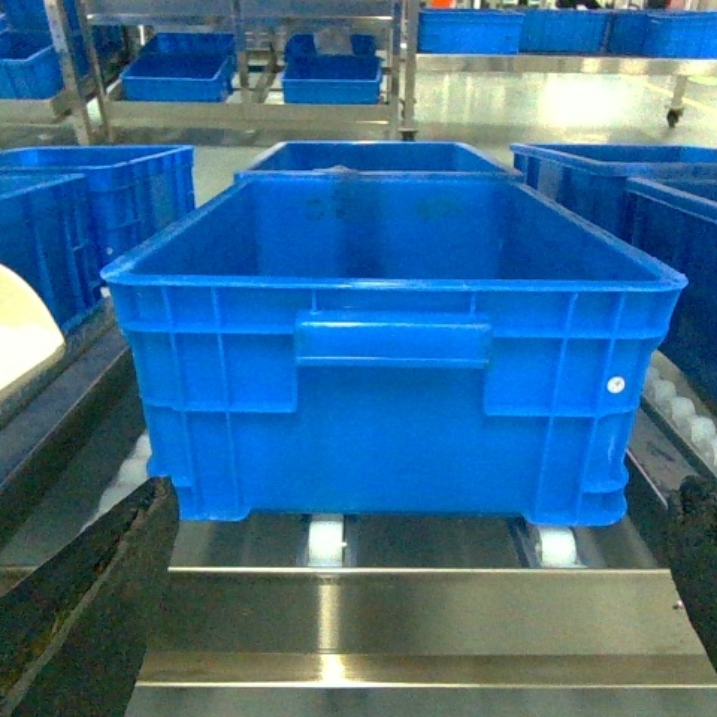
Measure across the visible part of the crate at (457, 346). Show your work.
Actual span: about 29.6 cm
Endpoints: (128, 341), (655, 350)
Span in the image = sqrt((655 - 128)^2 + (350 - 341)^2) = 527 px
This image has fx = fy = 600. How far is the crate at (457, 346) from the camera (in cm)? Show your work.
Distance = focal length * actual span / span in the image = 600 * 29.6 / 527 = 33.7 cm
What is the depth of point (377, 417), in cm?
35.0
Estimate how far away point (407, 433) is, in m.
0.36
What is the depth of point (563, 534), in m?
0.38
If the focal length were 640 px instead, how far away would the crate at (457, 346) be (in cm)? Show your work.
Distance = focal length * actual span / span in the image = 640 * 29.6 / 527 = 35.9 cm
